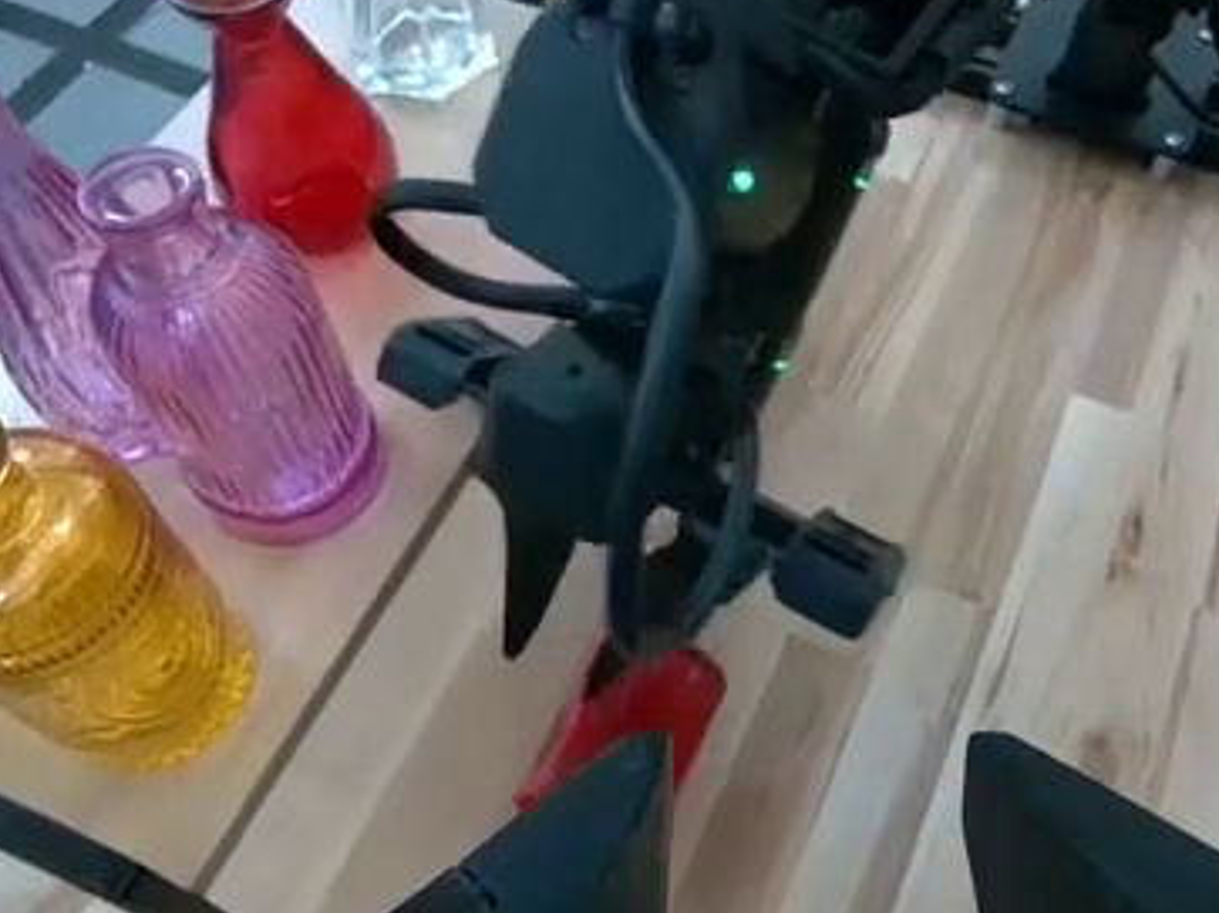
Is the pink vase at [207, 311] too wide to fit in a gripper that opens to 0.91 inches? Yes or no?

yes

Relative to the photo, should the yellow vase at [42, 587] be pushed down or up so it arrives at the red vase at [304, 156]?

up

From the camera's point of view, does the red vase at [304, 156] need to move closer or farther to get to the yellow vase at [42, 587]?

closer

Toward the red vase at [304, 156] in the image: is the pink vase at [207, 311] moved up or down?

up

